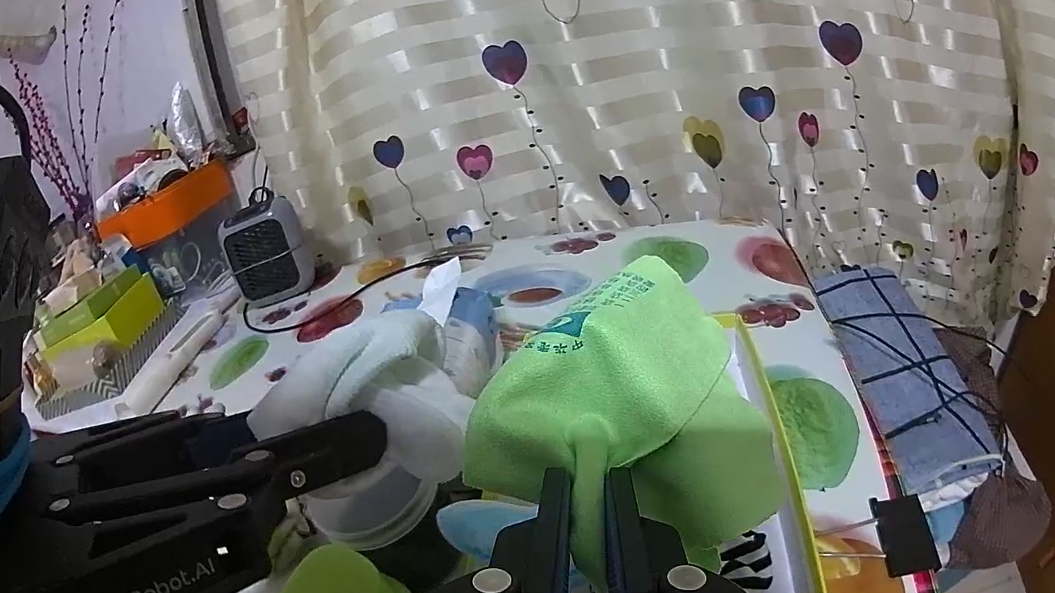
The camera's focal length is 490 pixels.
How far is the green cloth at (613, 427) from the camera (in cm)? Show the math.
True size: about 7.6 cm
Opposite edges: (535, 334), (715, 548)
Size in pixels = sqrt((715 - 535)^2 + (548 - 334)^2) = 280 px
Distance = focal length * true size / size in pixels = 490 * 7.6 / 280 = 13.3 cm
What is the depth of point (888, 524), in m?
0.21
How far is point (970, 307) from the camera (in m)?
0.65
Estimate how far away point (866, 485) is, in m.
0.24
